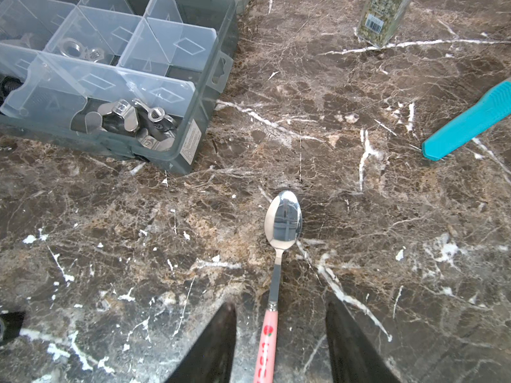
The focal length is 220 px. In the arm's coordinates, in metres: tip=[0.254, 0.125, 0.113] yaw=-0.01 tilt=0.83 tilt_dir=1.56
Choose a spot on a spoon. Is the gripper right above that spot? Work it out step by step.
Spoon: pixel (283, 217)
Spot straight below the gripper: (280, 294)
Error right in the image: about 0.002 m
Error up in the image: about 0.060 m
Image right, in the arm's axes = (cos(yaw), sin(yaw)) = (cos(-0.01), sin(-0.01)) = (1.000, -0.010)
Image up, in the arm's axes = (-sin(yaw), cos(yaw)) = (0.010, 1.000)
Move = error right * image right + error up * image up = 0.002 * (1.000, -0.010) + 0.060 * (0.010, 1.000) = (0.003, 0.060) m
Goal = tip + move = (0.254, 0.125) + (0.003, 0.060) = (0.257, 0.185) m
Distance to move = sqrt(0.003^2 + 0.060^2) = 0.060 m
Lined up (within 0.02 m)? 0.060 >= 0.02, so no
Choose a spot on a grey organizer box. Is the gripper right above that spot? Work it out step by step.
Grey organizer box: pixel (168, 43)
Spot straight below the gripper: (280, 294)
Error right in the image: about -0.121 m
Error up in the image: about 0.240 m
Image right, in the arm's axes = (cos(yaw), sin(yaw)) = (cos(-0.01), sin(-0.01)) = (1.000, -0.010)
Image up, in the arm's axes = (-sin(yaw), cos(yaw)) = (0.010, 1.000)
Move = error right * image right + error up * image up = -0.121 * (1.000, -0.010) + 0.240 * (0.010, 1.000) = (-0.119, 0.241) m
Goal = tip + move = (0.254, 0.125) + (-0.119, 0.241) = (0.135, 0.366) m
Distance to move = sqrt((-0.119)^2 + 0.241^2) = 0.269 m
Lined up (within 0.02 m)? 0.269 >= 0.02, so no
